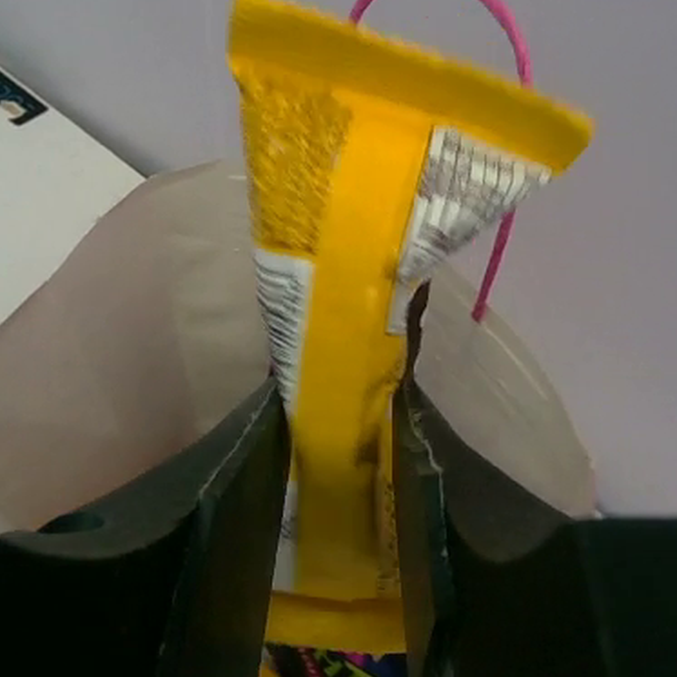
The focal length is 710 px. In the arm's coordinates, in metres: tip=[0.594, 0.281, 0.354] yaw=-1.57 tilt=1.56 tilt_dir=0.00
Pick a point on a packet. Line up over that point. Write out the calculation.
Packet: pixel (389, 151)
Going straight down, the gripper lands at: (340, 396)
Offset right in the image ≈ 0.005 m
Offset up in the image ≈ 0.003 m
Image right, in the arm's axes = (cos(yaw), sin(yaw)) = (cos(-1.57), sin(-1.57)) = (0.001, -1.000)
Image up, in the arm's axes = (-sin(yaw), cos(yaw)) = (1.000, 0.001)
Move = offset right × image right + offset up × image up = 0.005 × (0.001, -1.000) + 0.003 × (1.000, 0.001) = (0.003, -0.005) m
Target = tip + move = (0.594, 0.281) + (0.003, -0.005) = (0.597, 0.276) m
Length of the move = √(0.003² + (-0.005)²) = 0.006 m
Already lined up (within 0.02 m)? 0.006 < 0.02, so yes
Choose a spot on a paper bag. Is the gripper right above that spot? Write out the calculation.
Paper bag: pixel (138, 343)
Going straight down, the gripper lands at: (340, 396)
Offset right in the image ≈ -0.081 m
Offset up in the image ≈ 0.092 m
Image right, in the arm's axes = (cos(yaw), sin(yaw)) = (cos(-1.57), sin(-1.57)) = (0.001, -1.000)
Image up, in the arm's axes = (-sin(yaw), cos(yaw)) = (1.000, 0.001)
Move = offset right × image right + offset up × image up = -0.081 × (0.001, -1.000) + 0.092 × (1.000, 0.001) = (0.092, 0.081) m
Target = tip + move = (0.594, 0.281) + (0.092, 0.081) = (0.686, 0.362) m
Length of the move = √(0.092² + 0.081²) = 0.123 m
Lined up (within 0.02 m)? 0.123 ≥ 0.02, so no
